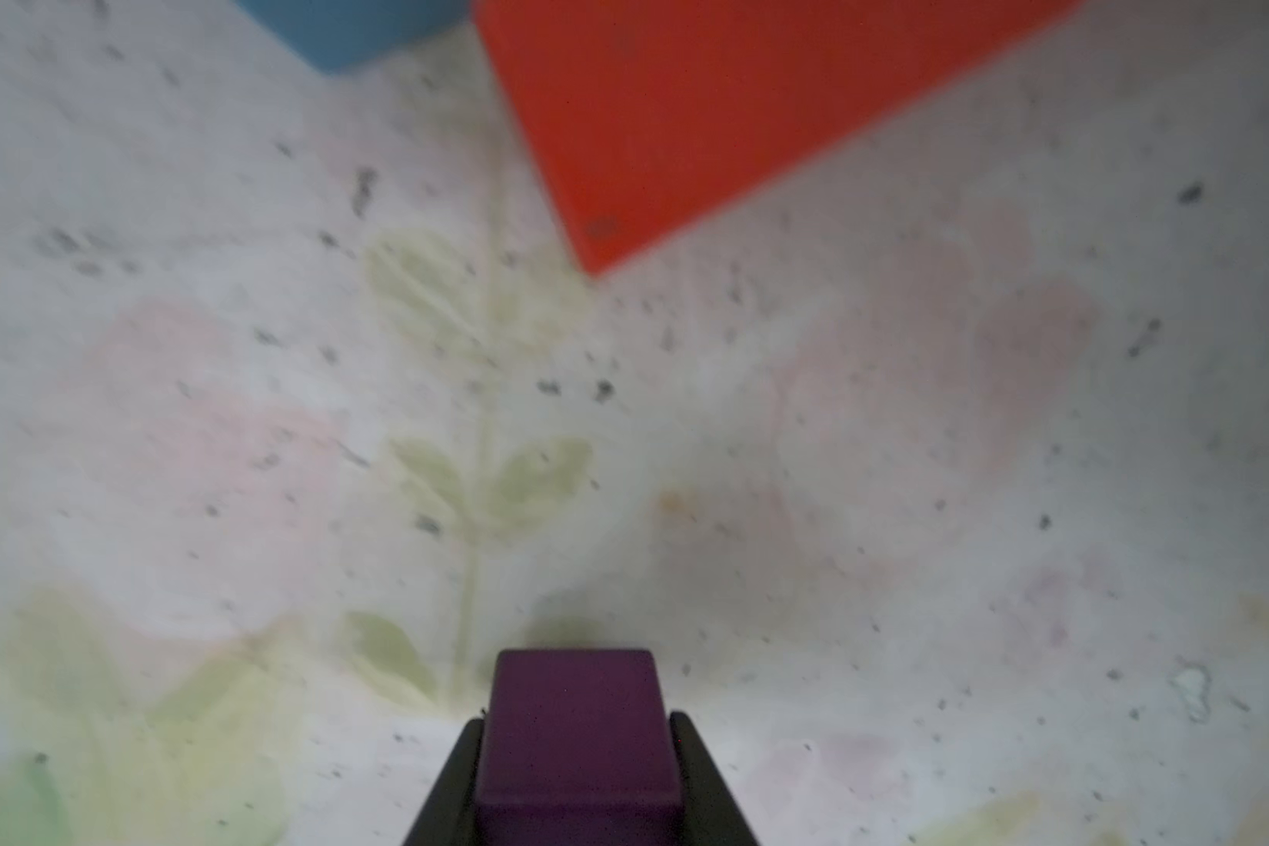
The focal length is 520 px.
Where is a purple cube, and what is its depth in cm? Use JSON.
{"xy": [576, 774], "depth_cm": 7.6}
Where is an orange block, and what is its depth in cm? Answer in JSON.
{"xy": [674, 101], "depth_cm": 5.6}
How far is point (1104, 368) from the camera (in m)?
0.097
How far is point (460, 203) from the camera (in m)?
0.085
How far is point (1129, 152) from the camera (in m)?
0.086
